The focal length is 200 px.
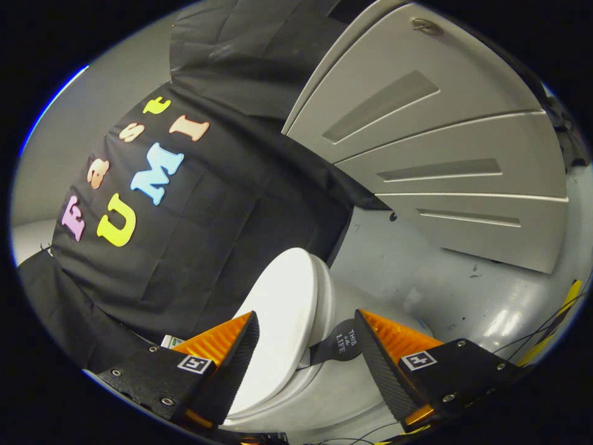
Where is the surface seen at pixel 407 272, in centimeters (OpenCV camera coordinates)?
(39.2, 20.1, 62.2)

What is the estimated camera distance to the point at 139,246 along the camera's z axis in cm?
94.2

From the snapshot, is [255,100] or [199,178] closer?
[255,100]

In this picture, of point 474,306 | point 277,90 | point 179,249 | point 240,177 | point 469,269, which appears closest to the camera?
point 474,306

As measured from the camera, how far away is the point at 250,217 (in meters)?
1.110

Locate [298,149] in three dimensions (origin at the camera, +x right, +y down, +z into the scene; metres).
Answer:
(0.004, -0.494, 1.131)

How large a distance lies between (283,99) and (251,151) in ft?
1.454

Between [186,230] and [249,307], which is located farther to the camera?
[186,230]

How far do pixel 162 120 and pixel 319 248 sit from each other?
1.535m

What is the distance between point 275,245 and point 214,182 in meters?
0.554

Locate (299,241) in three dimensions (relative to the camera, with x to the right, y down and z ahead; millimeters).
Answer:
(15, 127, 1153)

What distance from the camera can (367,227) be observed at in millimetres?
990

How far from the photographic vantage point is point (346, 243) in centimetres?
107.3

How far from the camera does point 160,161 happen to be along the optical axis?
103.6cm

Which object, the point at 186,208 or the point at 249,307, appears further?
the point at 186,208

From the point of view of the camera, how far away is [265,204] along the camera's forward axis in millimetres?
1142

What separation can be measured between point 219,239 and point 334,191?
2.509 ft

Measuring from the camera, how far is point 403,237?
28.76 inches

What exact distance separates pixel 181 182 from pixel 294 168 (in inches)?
27.80

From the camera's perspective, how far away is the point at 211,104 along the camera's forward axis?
1.001 metres

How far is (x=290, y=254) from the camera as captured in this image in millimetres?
358

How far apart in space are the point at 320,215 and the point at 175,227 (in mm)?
871

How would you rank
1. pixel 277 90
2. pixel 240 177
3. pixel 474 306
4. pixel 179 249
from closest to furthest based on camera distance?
pixel 474 306 → pixel 277 90 → pixel 179 249 → pixel 240 177
